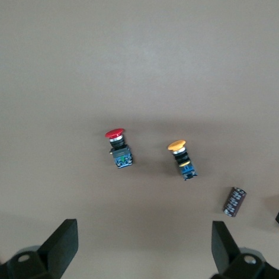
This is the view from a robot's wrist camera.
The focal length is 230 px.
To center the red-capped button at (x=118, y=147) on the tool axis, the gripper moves 8 cm to the left and 2 cm up.
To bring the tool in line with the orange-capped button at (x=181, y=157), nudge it right.
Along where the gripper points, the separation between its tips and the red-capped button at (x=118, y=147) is 31 cm.
